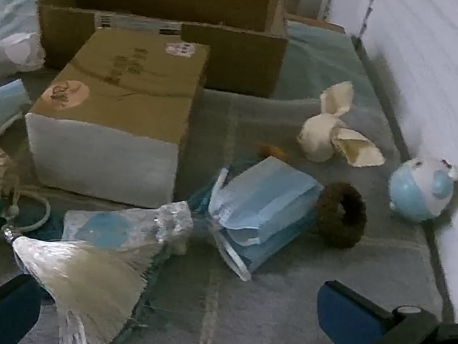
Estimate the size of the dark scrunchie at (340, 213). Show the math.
Actual size: about 4.3 cm
Opposite edges: (340, 249), (342, 181)
Size in the image = sqrt((342 - 340)^2 + (249 - 181)^2) = 68 px
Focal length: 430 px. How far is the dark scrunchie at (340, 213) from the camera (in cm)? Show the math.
Depth = focal length * actual size / size in the image = 430 * 4.3 / 68 = 27.2 cm
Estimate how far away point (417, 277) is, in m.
0.255
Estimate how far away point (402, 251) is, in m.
0.270
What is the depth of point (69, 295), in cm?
21.5
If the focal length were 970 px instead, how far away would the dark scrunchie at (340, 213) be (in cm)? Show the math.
Depth = focal length * actual size / size in the image = 970 * 4.3 / 68 = 61.3 cm
